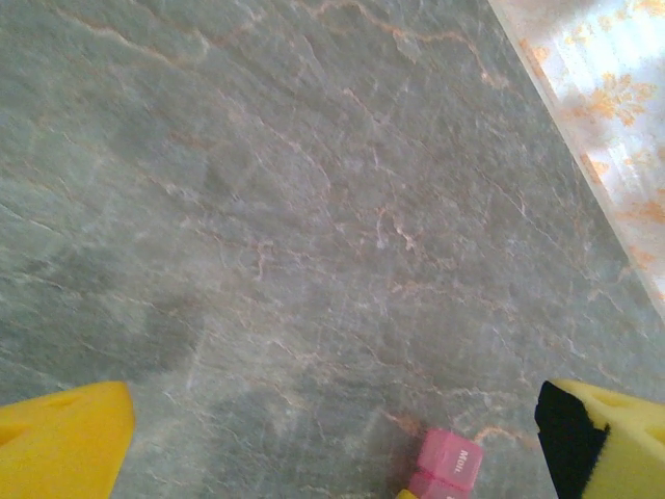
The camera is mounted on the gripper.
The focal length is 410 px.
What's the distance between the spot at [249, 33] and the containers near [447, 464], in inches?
around 11.4 inches

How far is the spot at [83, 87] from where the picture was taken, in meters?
around 0.186 meters

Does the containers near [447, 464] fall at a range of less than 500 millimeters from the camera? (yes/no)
yes

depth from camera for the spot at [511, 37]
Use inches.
around 14.3 inches

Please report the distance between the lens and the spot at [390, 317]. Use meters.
around 0.273 meters

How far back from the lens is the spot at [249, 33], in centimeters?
around 22.9 centimeters

